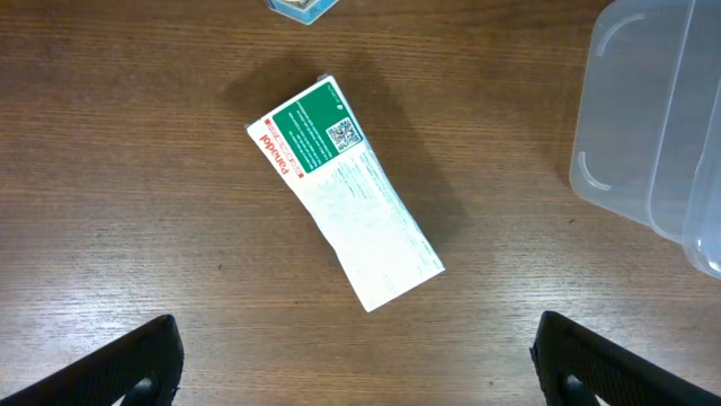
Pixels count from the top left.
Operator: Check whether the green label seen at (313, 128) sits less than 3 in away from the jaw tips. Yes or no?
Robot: no
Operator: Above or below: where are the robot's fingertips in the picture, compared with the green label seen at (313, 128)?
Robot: below
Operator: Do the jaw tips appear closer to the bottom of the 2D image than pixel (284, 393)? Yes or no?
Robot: no
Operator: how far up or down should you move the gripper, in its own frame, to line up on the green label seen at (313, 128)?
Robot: 1.0 in up
